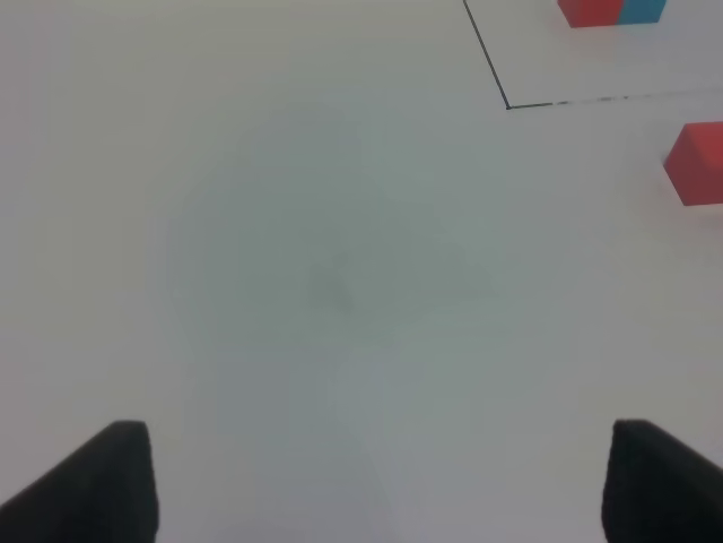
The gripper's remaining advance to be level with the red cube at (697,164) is 0.343 m.
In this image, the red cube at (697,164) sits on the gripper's right.
